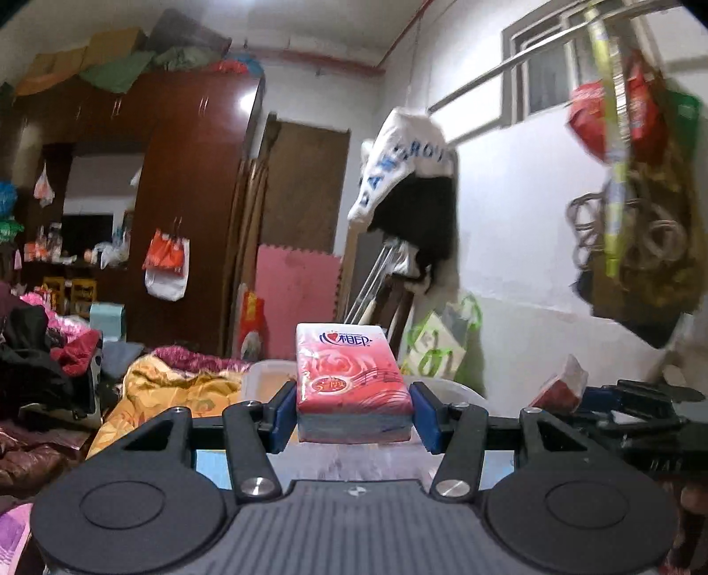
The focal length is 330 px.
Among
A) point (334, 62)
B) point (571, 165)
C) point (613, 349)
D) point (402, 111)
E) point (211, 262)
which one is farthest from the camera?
point (334, 62)

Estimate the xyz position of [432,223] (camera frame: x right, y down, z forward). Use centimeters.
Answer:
(33.5, -39.2, 136.5)

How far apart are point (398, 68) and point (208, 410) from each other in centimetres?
283.2

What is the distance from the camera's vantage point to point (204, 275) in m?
2.208

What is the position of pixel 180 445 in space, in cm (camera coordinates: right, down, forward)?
(-4.6, 3.5, 7.4)

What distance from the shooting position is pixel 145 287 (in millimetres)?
2091

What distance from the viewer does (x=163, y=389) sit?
3.198 ft

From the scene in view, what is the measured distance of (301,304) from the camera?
2.847m

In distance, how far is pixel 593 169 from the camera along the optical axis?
0.693m

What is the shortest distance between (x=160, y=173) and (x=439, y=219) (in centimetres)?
199.8

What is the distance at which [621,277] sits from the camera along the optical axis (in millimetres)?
431

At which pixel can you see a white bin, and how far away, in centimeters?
(265, 376), 36.8 centimeters

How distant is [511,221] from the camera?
1.055 meters

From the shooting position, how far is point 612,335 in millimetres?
636

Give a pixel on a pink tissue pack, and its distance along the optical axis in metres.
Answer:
(352, 383), 0.144 metres

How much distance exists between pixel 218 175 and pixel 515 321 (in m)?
2.129

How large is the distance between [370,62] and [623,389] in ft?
11.289

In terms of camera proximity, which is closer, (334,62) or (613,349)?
(613,349)

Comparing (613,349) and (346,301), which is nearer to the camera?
(613,349)
